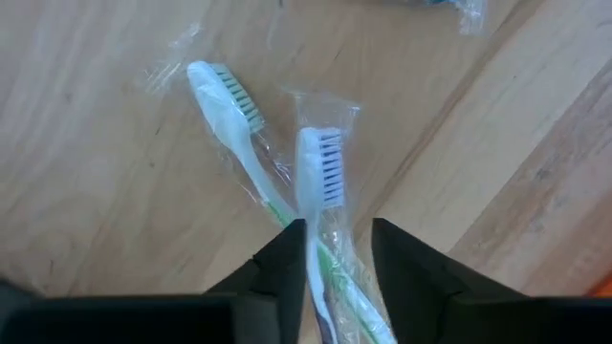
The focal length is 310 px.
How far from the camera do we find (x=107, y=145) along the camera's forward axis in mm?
119

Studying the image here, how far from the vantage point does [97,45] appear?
0.11 meters

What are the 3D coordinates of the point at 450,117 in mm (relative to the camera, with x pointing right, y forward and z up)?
(58, 125, 24)

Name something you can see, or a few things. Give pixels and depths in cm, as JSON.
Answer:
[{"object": "green-and-white toothbrush", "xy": [321, 205], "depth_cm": 11.3}]

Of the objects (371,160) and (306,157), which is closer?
(306,157)

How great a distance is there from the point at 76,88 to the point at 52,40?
0.054 feet

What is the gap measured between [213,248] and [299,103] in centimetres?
7.3

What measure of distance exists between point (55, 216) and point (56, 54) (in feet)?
0.21

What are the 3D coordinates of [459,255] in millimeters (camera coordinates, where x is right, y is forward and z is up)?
(72, 147, -38)

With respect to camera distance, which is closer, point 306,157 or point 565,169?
point 306,157

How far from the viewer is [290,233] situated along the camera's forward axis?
9.1cm

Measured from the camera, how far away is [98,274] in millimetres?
136

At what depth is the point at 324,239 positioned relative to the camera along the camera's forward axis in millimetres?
125

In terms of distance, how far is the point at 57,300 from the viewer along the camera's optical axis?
3.6 cm

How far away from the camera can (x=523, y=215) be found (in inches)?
5.60

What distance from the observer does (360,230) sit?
13.9 centimetres

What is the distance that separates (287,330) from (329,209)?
60mm
